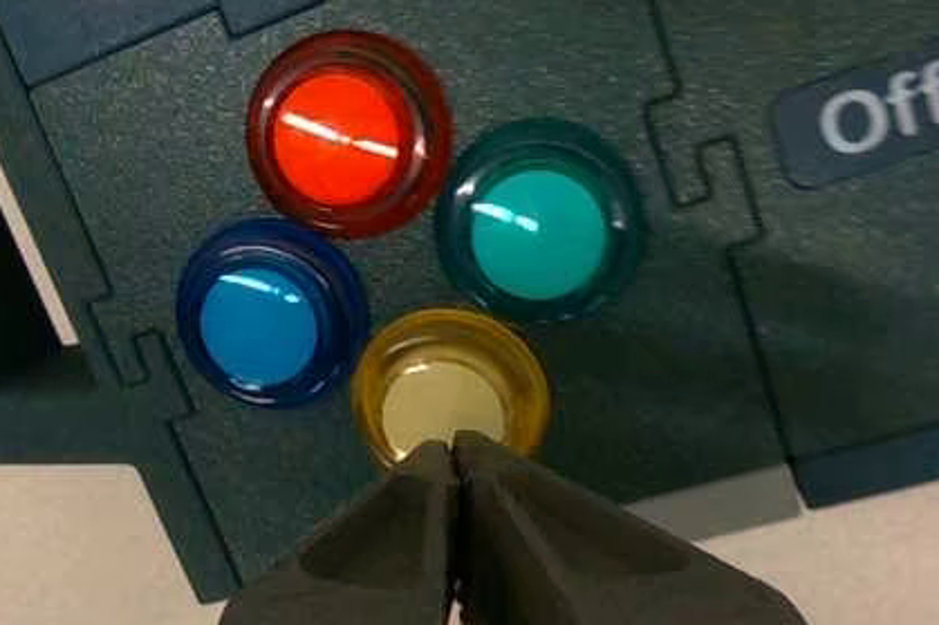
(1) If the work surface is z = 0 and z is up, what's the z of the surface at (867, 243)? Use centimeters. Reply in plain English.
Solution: The surface at (867, 243) is 8.5 cm above the work surface.
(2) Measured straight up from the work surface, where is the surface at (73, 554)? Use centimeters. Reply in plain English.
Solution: Measured up from the work surface, the surface at (73, 554) is at 0.0 cm.
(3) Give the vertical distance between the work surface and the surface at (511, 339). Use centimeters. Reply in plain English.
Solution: The surface at (511, 339) is 8.7 cm above the work surface.
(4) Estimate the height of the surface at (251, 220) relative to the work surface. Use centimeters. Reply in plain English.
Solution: Relative to the work surface, the height of the surface at (251, 220) is 8.5 cm.
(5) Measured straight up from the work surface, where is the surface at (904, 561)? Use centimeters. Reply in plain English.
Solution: The surface at (904, 561) is 0.0 cm above the work surface.
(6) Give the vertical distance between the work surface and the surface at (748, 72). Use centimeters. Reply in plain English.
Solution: The surface at (748, 72) is 8.4 cm above the work surface.
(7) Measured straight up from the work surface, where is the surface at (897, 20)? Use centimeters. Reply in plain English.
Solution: Measured up from the work surface, the surface at (897, 20) is at 8.4 cm.
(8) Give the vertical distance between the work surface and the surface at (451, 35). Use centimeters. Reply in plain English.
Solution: Measured up from the work surface, the surface at (451, 35) is at 8.5 cm.
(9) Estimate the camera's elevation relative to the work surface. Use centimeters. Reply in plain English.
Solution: The lens's height over the work surface is 23.4 cm.
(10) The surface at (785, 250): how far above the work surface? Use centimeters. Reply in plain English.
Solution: Measured up from the work surface, the surface at (785, 250) is at 8.5 cm.
